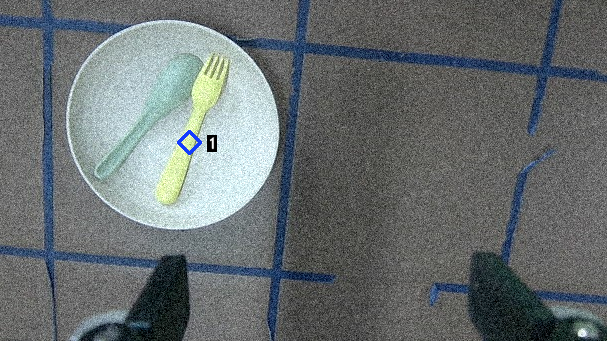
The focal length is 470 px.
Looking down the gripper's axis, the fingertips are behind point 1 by 11.6 in.
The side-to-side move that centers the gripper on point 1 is 4.7 in to the left.
